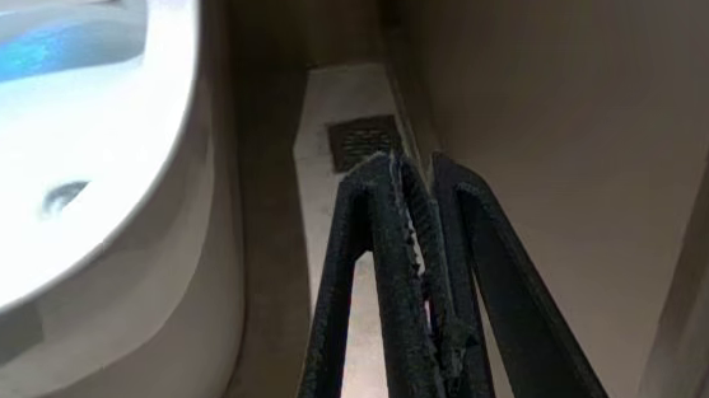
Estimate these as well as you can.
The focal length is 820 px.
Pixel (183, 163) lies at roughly 0.591 m from the camera.
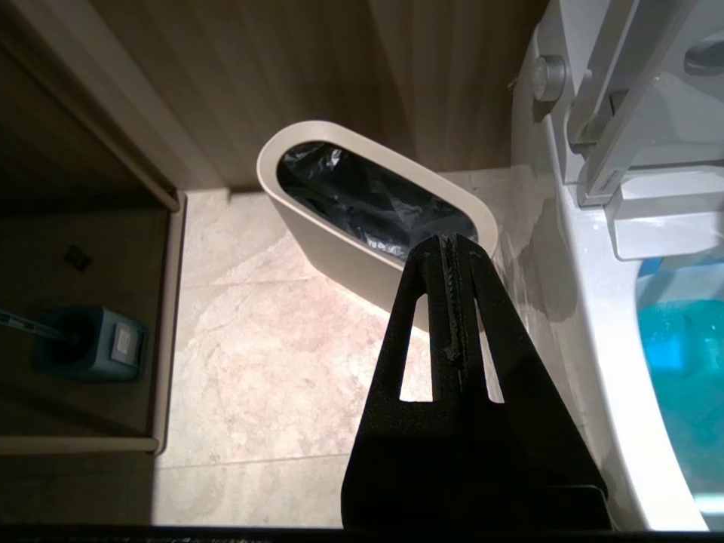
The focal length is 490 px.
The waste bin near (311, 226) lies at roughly 0.639 m from the camera.
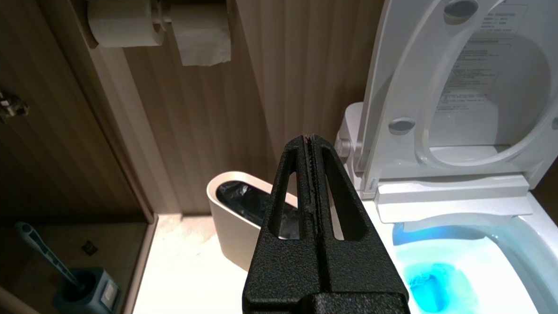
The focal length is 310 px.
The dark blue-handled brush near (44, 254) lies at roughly 0.666 m from the camera.
